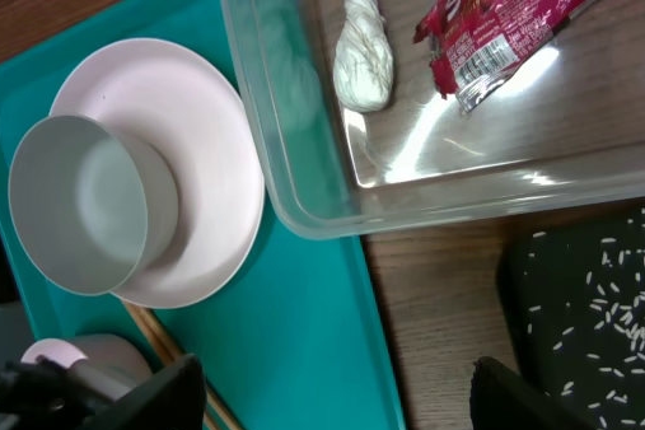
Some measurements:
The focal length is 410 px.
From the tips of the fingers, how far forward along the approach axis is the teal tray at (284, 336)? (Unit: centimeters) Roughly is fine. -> Close to 17 cm.
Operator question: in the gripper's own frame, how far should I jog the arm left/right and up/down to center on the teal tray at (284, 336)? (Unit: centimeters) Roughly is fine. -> You'd move 4 cm left and 12 cm down.
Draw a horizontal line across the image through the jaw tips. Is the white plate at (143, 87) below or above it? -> The white plate at (143, 87) appears above the jaw tips in the image.
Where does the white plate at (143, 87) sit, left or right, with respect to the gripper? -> Left for the white plate at (143, 87).
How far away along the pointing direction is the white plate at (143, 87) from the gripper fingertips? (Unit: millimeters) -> About 239 mm, forward only.
